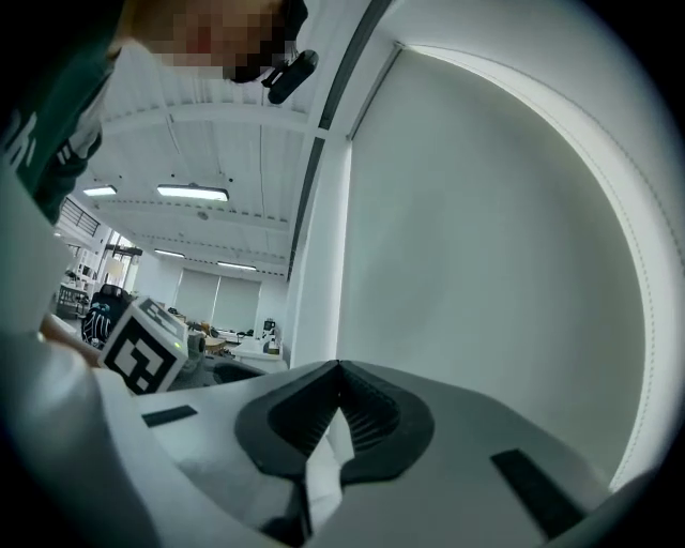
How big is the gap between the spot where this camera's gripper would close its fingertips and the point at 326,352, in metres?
0.574

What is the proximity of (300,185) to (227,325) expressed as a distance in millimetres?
4475

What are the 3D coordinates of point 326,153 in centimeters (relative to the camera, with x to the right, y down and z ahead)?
(-10.2, -80.9, 89.8)

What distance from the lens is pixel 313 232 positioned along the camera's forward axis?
0.742 meters

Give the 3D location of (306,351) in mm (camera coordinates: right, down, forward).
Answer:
(-145, 296, 609)

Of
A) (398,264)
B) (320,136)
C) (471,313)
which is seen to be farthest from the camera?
(320,136)

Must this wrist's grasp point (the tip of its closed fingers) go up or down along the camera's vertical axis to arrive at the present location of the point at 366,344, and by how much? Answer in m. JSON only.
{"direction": "down", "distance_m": 0.130}

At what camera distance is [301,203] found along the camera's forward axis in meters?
1.818

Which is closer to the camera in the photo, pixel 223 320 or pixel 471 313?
pixel 471 313

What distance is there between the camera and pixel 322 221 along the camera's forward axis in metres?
0.766

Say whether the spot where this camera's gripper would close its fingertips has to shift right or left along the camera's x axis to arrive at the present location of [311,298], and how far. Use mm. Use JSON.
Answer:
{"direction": "left", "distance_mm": 122}

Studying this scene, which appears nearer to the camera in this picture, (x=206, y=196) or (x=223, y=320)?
(x=206, y=196)

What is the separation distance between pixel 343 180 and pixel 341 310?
0.733 meters

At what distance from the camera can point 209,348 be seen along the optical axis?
235.7cm

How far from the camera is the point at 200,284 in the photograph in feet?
12.884

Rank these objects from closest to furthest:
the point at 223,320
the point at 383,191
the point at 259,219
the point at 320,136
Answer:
the point at 383,191, the point at 320,136, the point at 259,219, the point at 223,320

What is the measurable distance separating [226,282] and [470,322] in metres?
5.464

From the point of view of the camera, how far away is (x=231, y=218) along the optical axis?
215.4cm

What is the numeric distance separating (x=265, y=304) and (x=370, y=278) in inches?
180.06

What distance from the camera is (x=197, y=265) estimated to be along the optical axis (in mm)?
3863

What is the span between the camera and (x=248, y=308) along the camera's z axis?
429.0 cm

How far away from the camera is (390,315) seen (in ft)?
1.162

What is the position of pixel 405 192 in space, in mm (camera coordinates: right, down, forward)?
(153, -210, 355)

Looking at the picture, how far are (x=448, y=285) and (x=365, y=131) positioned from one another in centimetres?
99.0

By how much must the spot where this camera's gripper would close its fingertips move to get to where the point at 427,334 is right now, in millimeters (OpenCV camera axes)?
(149, 41, 138)

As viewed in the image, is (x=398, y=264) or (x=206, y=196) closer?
(x=398, y=264)

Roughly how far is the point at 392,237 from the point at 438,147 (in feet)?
0.753
